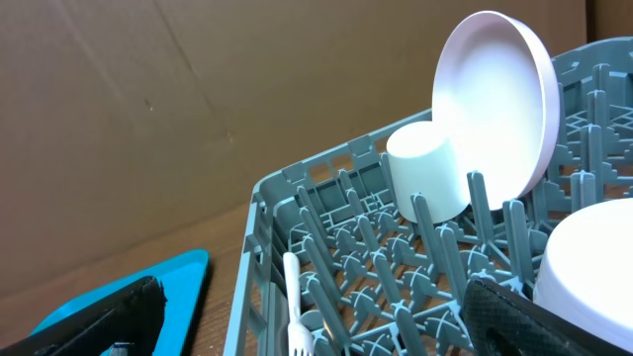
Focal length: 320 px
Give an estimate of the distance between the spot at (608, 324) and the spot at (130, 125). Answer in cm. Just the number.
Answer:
64.3
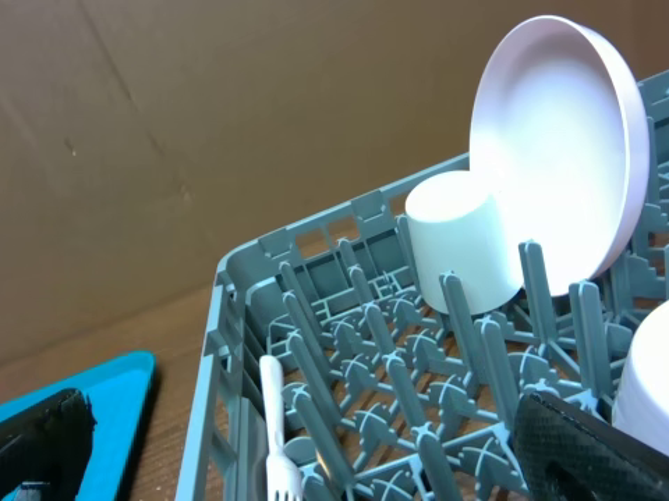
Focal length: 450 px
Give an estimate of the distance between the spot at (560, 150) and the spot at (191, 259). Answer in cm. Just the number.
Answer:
46.9
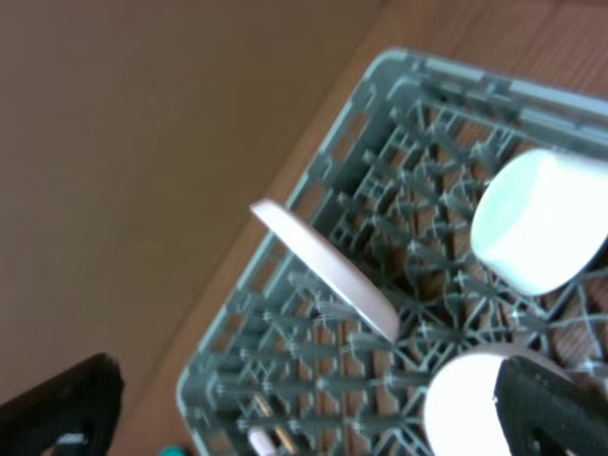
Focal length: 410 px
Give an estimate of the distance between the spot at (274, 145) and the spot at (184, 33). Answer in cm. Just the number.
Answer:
20.2
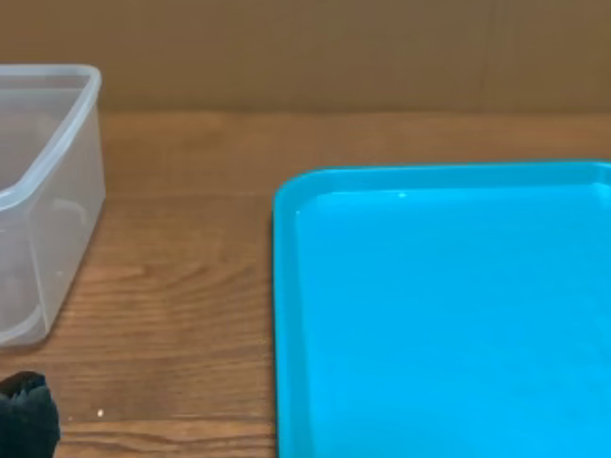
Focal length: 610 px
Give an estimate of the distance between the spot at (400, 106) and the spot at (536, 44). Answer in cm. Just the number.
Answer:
14.5
